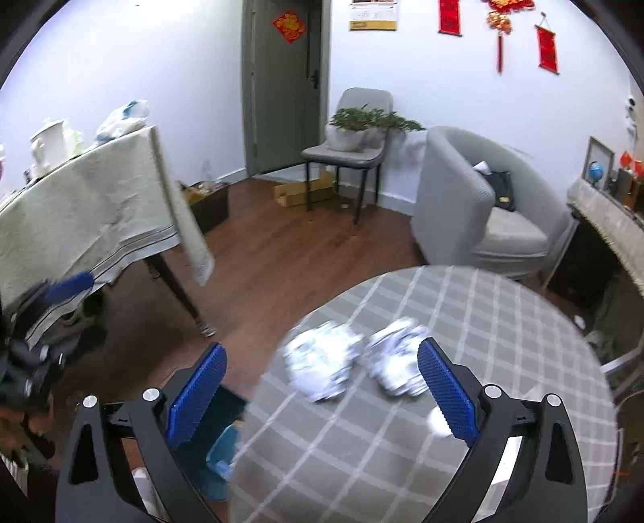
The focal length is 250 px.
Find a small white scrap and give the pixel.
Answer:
[439,421]

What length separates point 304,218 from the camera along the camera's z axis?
1542 millimetres

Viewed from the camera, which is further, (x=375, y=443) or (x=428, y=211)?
(x=428, y=211)

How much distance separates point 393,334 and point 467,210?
725 millimetres

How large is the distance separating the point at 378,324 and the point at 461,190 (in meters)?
0.722

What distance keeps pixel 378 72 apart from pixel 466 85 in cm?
55.7

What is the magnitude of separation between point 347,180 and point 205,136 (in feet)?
4.044

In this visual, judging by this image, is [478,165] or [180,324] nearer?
[180,324]

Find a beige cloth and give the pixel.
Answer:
[81,217]

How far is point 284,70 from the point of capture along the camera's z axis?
5.897 feet

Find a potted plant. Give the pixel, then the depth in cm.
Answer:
(354, 133), 119.1 cm

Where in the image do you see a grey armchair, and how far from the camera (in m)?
(483,209), 0.671 m

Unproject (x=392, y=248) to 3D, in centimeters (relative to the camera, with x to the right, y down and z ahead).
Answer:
(38.4, -12.7, 130.8)

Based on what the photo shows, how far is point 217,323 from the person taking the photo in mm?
891

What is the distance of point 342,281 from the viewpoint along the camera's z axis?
109.7 centimetres

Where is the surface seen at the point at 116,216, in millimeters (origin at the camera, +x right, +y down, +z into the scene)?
(-440, -118, 385)

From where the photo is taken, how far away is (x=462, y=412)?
0.204 feet

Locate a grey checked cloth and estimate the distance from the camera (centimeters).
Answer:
(503, 322), 25.2 centimeters

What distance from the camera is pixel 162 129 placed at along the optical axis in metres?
1.292

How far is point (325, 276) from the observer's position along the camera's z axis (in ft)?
3.682

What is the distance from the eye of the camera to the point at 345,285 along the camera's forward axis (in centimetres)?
107.6
